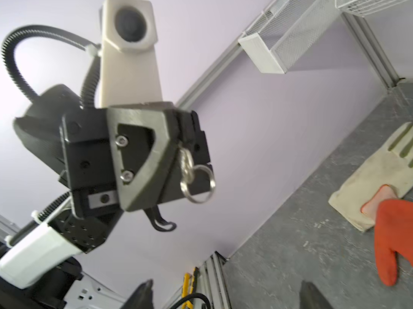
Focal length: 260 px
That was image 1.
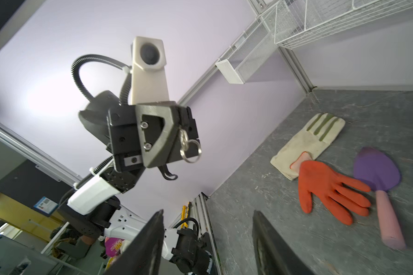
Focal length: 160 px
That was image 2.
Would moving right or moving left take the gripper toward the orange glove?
Right.

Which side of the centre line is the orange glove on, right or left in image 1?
Right.

